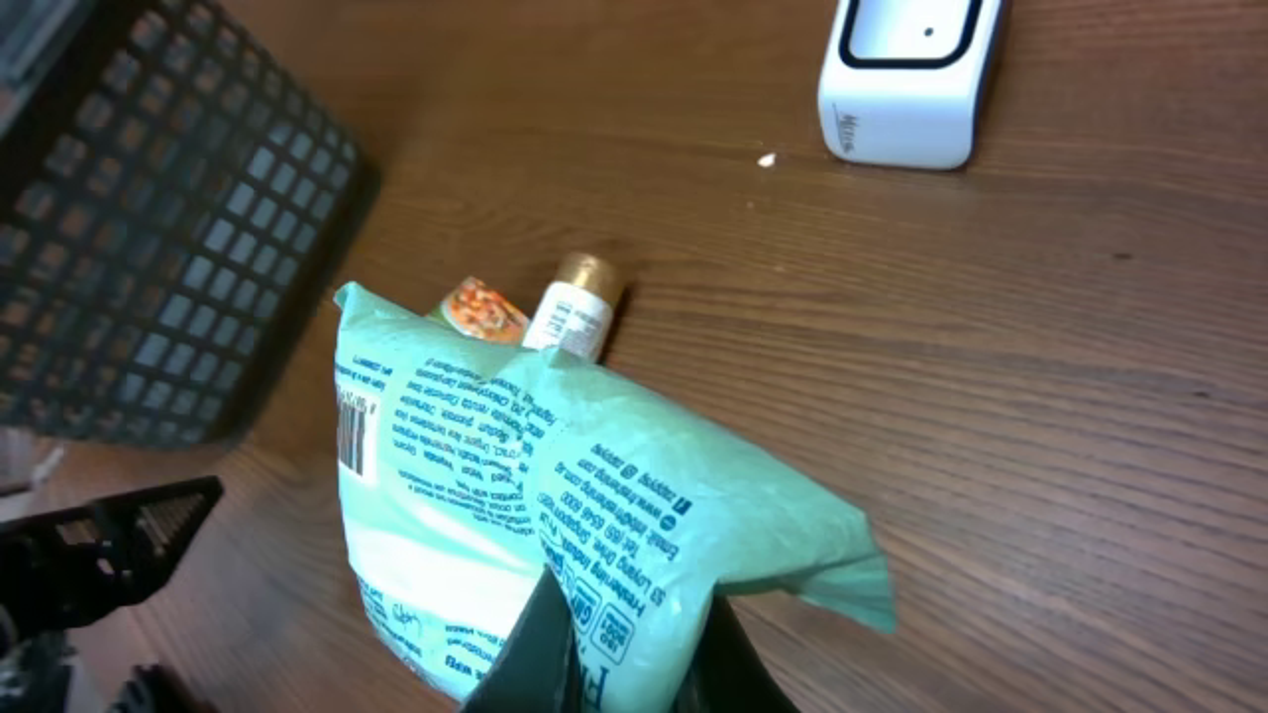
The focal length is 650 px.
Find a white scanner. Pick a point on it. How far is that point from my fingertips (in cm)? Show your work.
Where the fingertips would meet: at (626, 589), depth ≈ 9.5 cm
White scanner: at (908, 60), depth ≈ 36.0 cm
Forward = object depth − fingertip depth = 36.0 − 9.5 = 26.5 cm
Right of the fingertips ≈ 15.8 cm
Down from the fingertips ≈ -20.0 cm
Distance = √(forward² + right² + down²) = √(26.5² + 15.8² + (-20.0)²) = 36.8 cm
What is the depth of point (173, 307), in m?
0.527
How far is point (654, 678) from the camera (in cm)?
7.1
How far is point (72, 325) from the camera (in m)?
0.473
